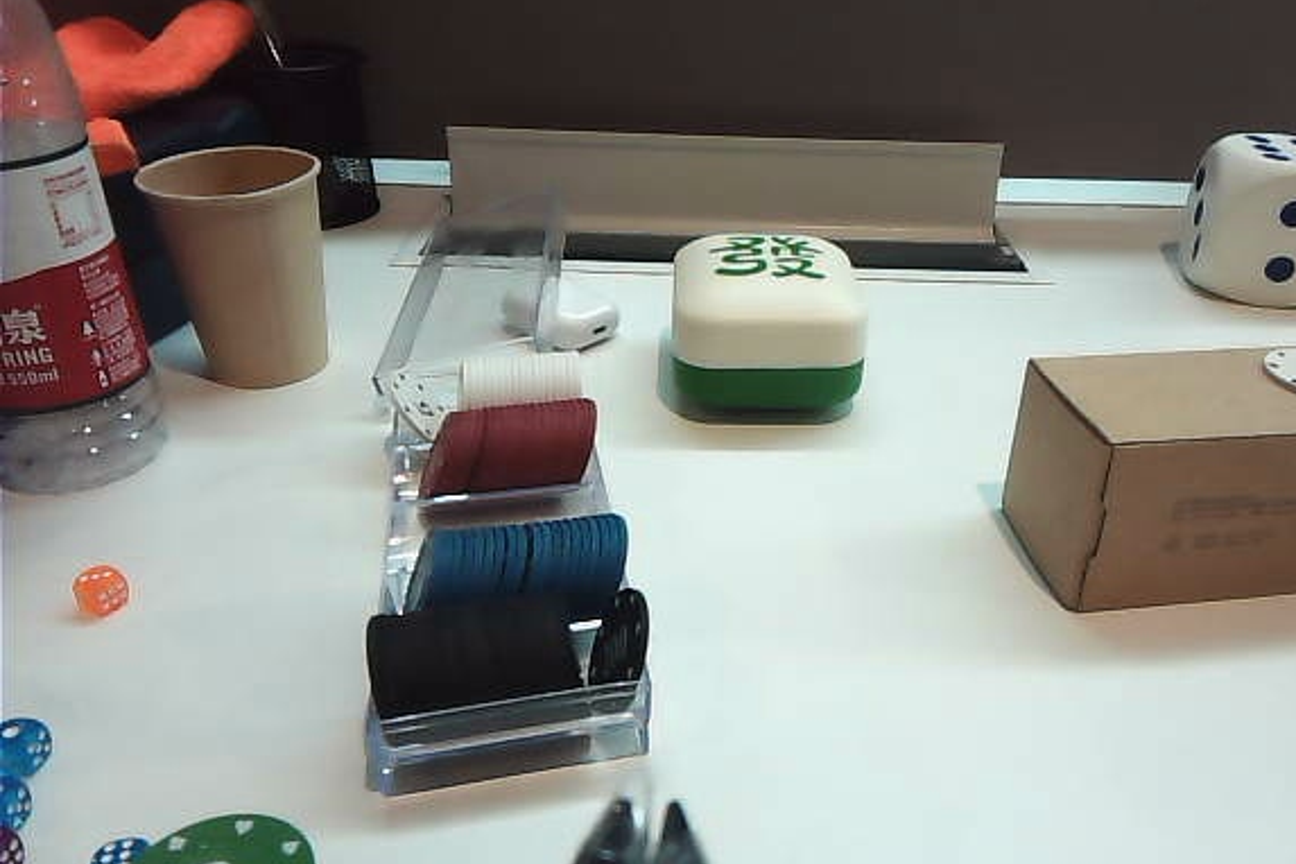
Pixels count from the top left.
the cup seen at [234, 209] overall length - 4.2 inches
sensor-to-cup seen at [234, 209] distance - 16.6 inches
